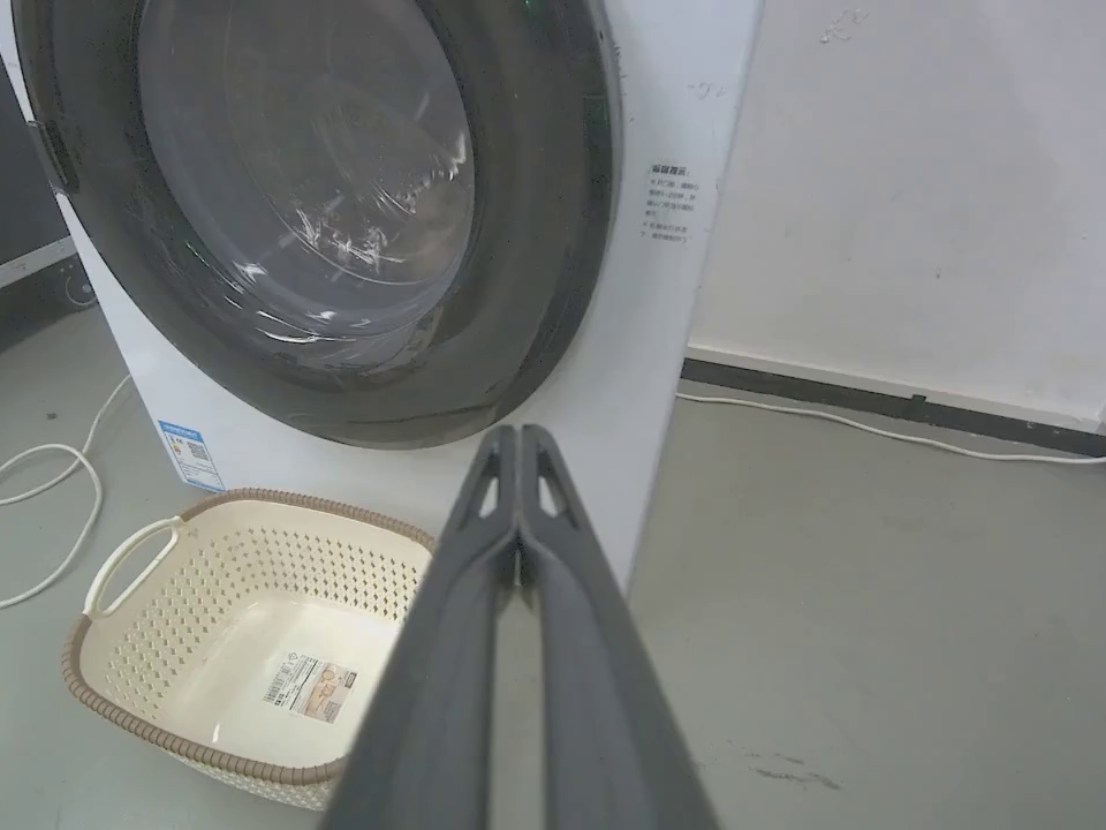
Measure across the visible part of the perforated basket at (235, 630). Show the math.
Actual size ≈ 25.2 cm
Edges: (181, 760), (292, 495)
Size in the image = √((292 − 181)² + (760 − 495)²) = 287 px
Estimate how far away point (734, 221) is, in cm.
84.9
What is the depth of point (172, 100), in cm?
45.7
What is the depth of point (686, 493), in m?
0.806
